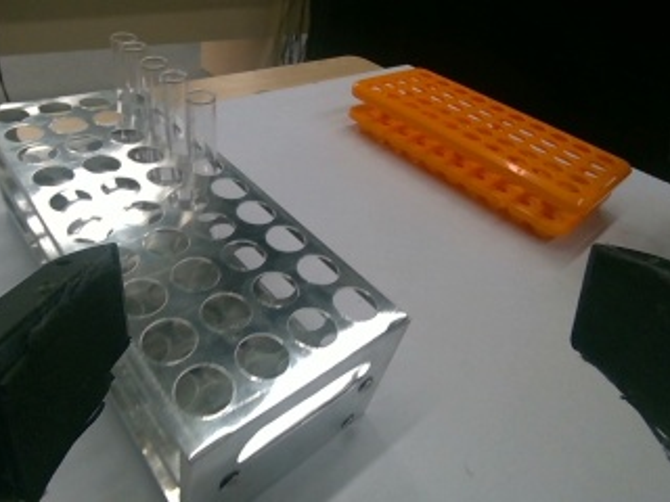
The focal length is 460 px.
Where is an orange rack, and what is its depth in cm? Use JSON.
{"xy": [543, 176], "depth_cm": 36.4}
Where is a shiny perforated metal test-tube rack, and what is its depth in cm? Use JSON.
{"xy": [266, 331], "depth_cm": 16.8}
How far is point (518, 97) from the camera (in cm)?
115.8
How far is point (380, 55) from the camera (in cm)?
147.8
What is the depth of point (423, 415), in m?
0.236
